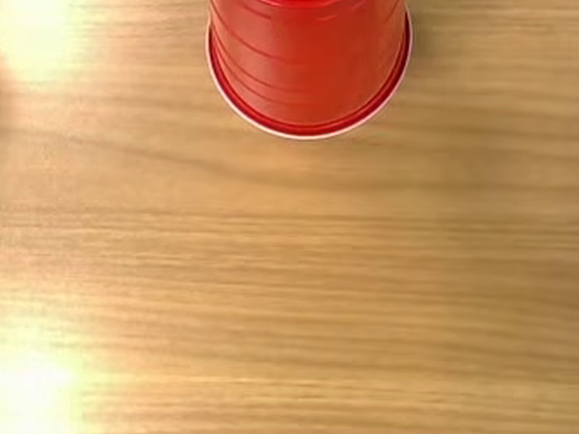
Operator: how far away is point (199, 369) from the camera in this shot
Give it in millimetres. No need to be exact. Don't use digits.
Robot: two hundred ninety-nine millimetres
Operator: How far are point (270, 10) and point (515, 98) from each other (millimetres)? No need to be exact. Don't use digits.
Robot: one hundred forty-eight millimetres
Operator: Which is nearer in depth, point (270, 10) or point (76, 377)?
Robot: point (270, 10)
